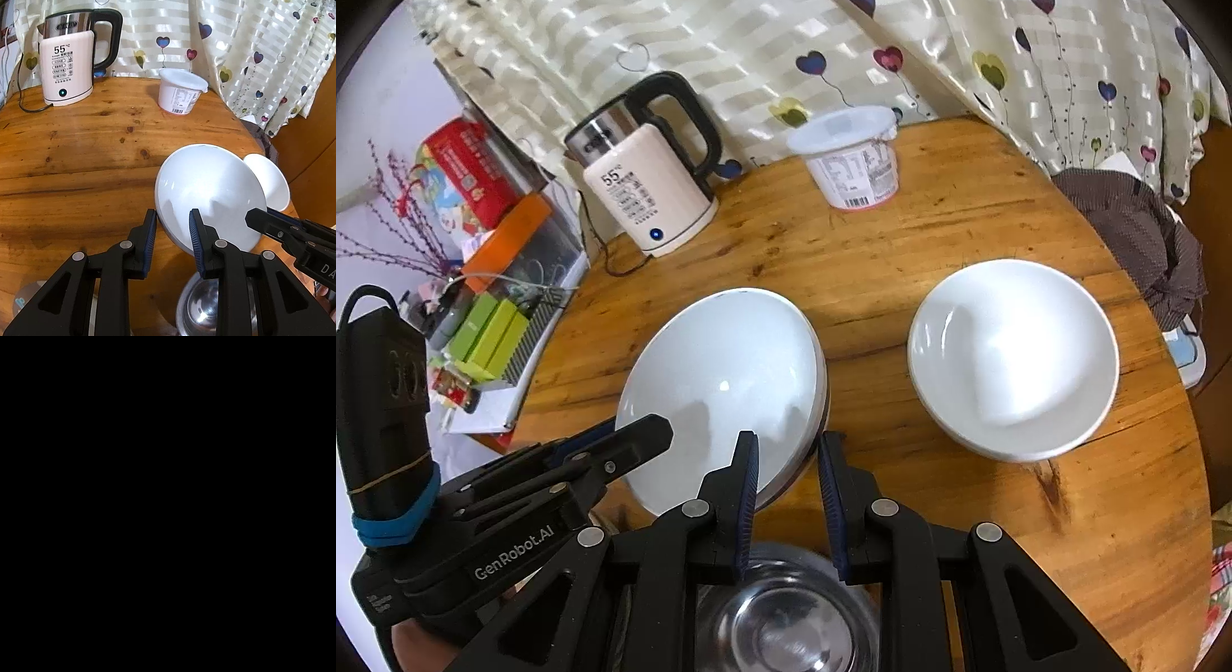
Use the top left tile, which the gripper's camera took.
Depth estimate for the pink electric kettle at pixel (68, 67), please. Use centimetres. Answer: 24.3
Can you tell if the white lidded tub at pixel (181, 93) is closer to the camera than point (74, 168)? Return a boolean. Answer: False
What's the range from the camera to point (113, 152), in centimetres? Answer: 25.7
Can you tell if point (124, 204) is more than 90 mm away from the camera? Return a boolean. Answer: True
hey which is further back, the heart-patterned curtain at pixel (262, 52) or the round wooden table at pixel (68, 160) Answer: heart-patterned curtain
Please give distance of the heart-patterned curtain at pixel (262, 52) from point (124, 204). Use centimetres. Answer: 84.7
